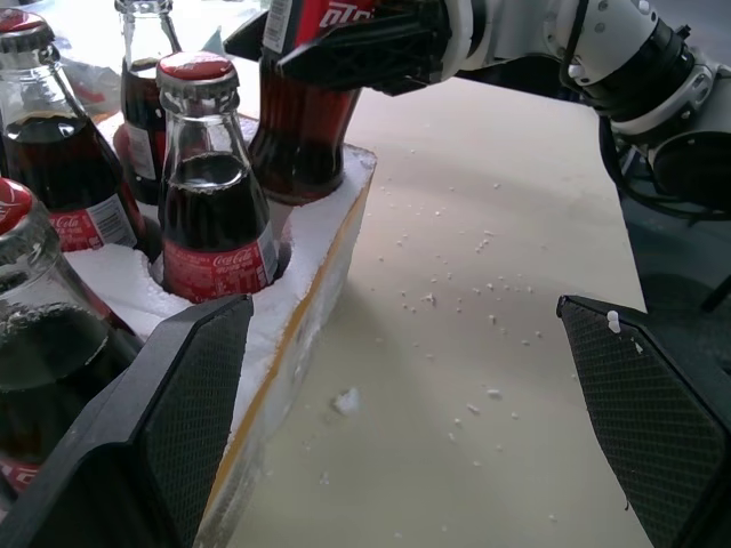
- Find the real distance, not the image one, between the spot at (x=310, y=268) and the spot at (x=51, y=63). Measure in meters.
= 0.128
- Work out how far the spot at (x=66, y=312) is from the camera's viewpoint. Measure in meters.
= 0.109
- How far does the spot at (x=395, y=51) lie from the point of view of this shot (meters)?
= 0.201
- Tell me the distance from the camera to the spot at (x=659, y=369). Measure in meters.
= 0.069
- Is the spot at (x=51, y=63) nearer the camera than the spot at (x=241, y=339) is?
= No.
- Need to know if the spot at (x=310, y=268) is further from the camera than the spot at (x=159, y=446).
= Yes.
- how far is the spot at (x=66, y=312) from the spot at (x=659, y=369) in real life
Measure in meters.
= 0.126
